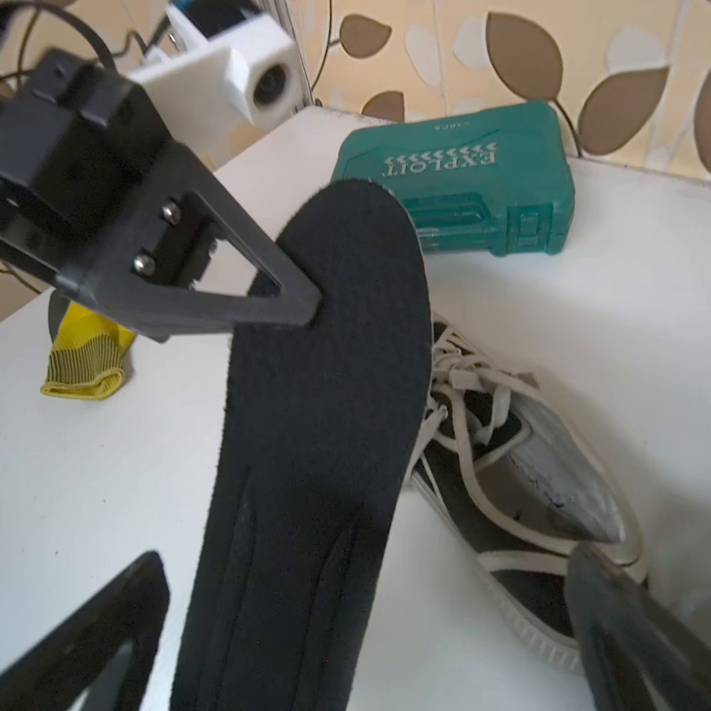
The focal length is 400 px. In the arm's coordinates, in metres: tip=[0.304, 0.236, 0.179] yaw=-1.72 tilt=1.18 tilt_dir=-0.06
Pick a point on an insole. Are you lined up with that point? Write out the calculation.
Insole: at (314, 429)
Going straight down, the gripper lands at: (421, 660)
Offset right in the picture ≈ -0.020 m
Offset up in the picture ≈ 0.052 m
Picture right, in the arm's axes = (cos(yaw), sin(yaw)) = (cos(-1.72), sin(-1.72)) = (-0.149, -0.989)
Picture up, in the arm's axes = (-sin(yaw), cos(yaw)) = (0.989, -0.149)
Move = offset right × picture right + offset up × picture up = -0.020 × (-0.149, -0.989) + 0.052 × (0.989, -0.149) = (0.054, 0.012) m
New position = tip + move = (0.304, 0.236) + (0.054, 0.012) = (0.358, 0.248) m
Length of the move = √(0.054² + 0.012²) = 0.055 m
Lined up (within 0.02 m)? 0.055 ≥ 0.02, so no
